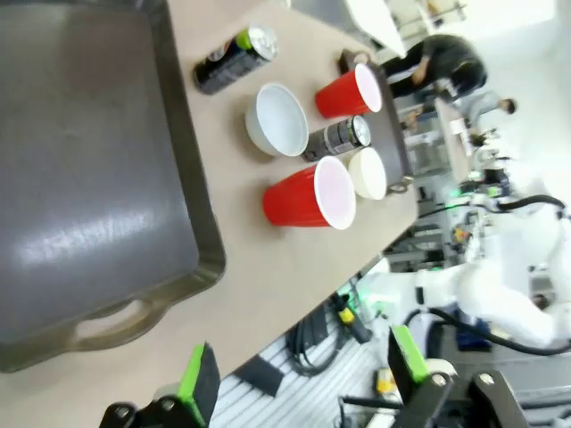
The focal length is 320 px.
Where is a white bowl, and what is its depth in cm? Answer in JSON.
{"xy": [361, 169], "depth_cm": 63.7}
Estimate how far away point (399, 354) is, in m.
0.11
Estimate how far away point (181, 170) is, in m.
0.37
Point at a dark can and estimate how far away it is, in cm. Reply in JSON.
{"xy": [252, 48], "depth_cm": 32.4}
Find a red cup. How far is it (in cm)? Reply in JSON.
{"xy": [316, 196], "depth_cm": 38.9}
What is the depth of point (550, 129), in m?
2.99
